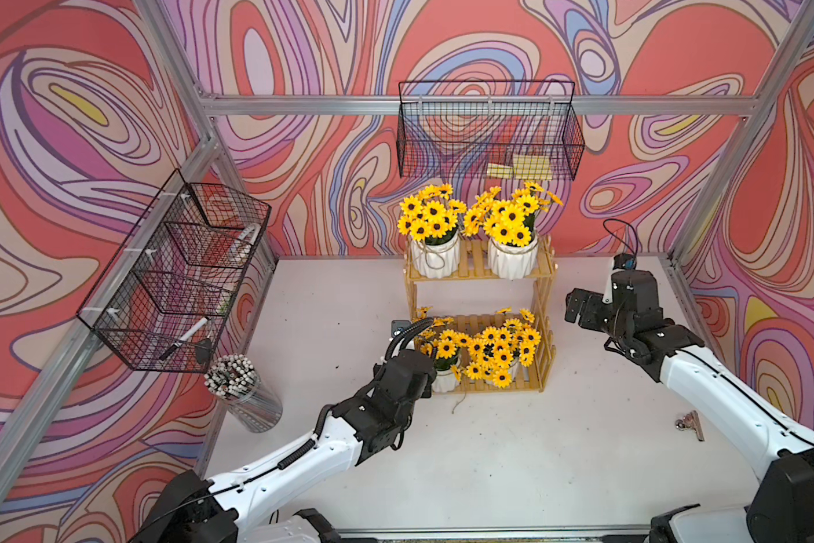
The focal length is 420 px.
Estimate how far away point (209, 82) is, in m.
0.884
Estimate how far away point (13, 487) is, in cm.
50.0
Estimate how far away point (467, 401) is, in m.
0.938
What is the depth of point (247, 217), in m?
0.893
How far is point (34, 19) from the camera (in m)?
0.564
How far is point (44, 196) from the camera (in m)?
0.576
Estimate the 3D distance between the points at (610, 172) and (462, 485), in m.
0.820
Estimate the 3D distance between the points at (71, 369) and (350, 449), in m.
0.407
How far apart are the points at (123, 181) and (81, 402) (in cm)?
36.4
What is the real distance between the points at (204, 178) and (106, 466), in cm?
56.1
